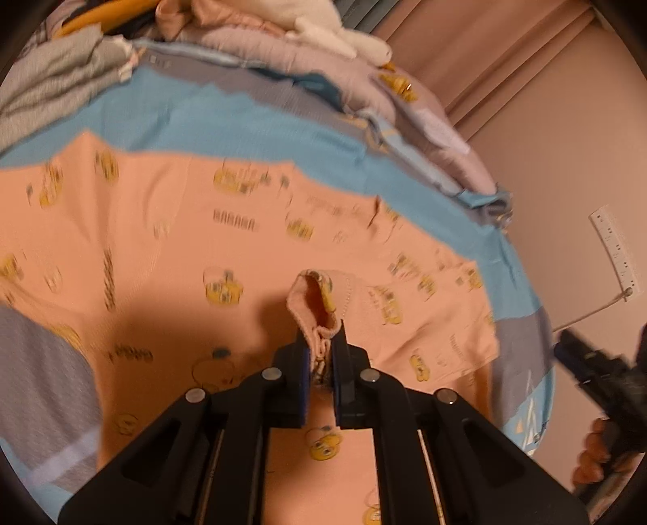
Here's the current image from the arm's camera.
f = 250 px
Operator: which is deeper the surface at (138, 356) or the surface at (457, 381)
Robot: The surface at (457, 381).
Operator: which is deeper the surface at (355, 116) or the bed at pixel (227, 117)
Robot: The surface at (355, 116).
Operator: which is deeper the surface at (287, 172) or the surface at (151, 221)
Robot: The surface at (287, 172).
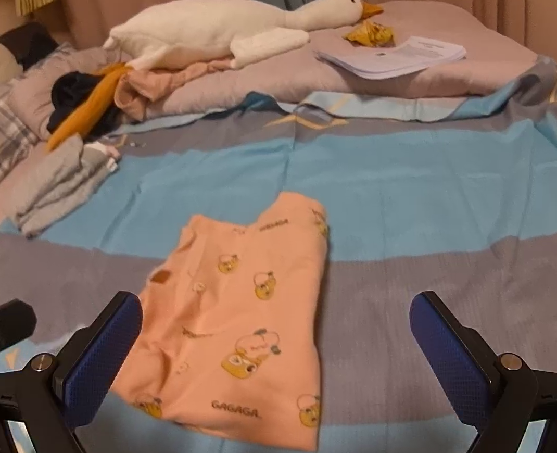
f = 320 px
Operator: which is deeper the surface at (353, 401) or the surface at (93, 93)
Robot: The surface at (93, 93).
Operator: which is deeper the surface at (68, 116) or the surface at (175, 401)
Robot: The surface at (68, 116).
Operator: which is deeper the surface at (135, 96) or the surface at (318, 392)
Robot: The surface at (135, 96).
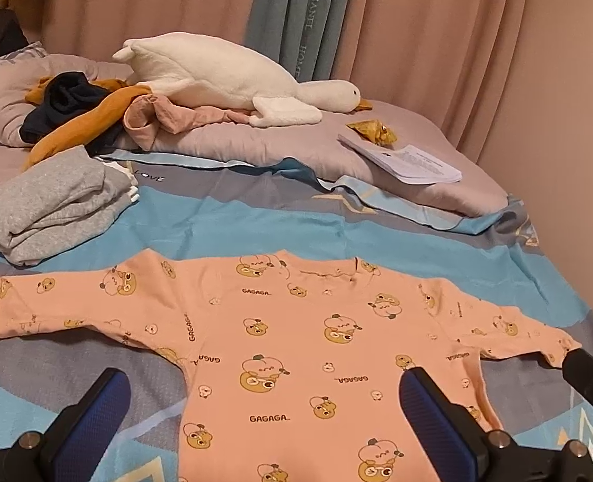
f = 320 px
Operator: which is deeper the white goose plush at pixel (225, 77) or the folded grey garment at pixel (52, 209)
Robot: The white goose plush.
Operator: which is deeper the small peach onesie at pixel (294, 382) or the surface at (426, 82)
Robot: The surface at (426, 82).
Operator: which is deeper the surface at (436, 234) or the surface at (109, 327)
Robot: The surface at (436, 234).
